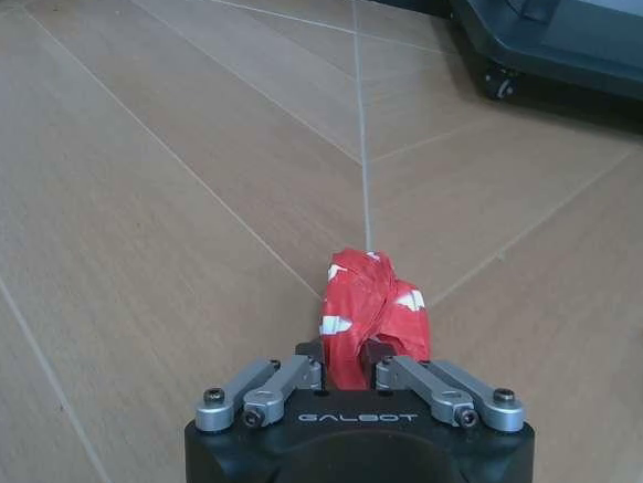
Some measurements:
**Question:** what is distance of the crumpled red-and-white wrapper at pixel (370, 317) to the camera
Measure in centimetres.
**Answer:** Roughly 20.4 cm.

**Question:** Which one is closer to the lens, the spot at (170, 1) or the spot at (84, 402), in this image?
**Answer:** The spot at (84, 402).

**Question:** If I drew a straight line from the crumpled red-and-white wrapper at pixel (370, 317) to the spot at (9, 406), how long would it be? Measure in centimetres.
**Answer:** Roughly 15.9 cm.

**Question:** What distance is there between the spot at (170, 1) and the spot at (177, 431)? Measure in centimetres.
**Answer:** Roughly 59.8 cm.

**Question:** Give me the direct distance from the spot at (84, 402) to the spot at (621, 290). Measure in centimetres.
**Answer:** Roughly 35.3 cm.

